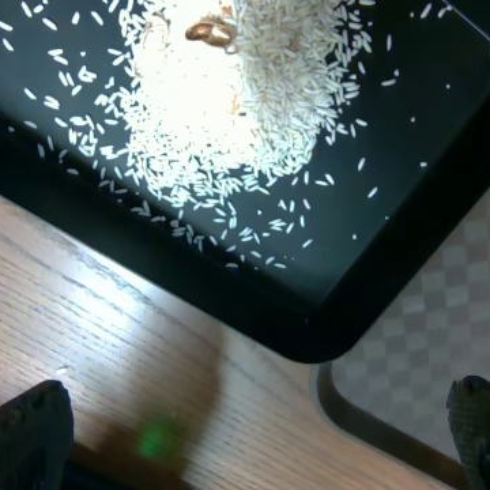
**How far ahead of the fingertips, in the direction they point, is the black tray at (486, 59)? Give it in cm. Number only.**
15.4

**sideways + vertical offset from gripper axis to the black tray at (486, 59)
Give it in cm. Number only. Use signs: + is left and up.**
[-10.8, +6.0]

